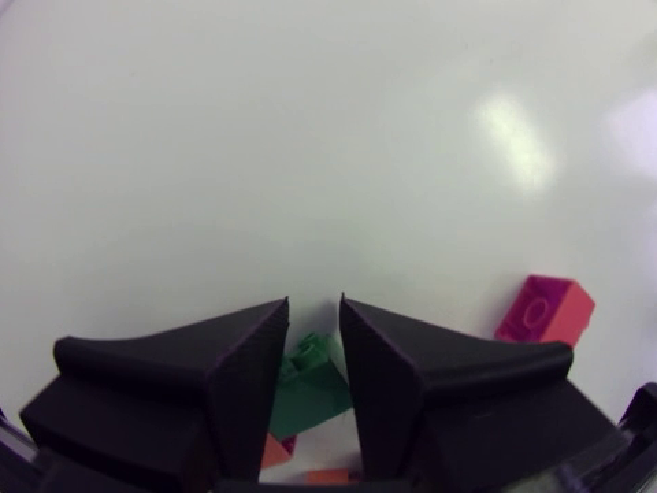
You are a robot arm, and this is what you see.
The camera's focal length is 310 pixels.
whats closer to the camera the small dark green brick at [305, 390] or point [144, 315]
Pretty sure it's the small dark green brick at [305, 390].
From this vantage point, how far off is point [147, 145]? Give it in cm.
About 12.3 cm.
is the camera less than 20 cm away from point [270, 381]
Yes
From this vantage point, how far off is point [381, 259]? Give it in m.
Its depth is about 0.119 m.
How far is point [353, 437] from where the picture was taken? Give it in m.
Point [353, 437] sits about 0.119 m away.
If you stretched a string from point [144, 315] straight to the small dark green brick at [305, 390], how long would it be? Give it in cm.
Around 8.2 cm.
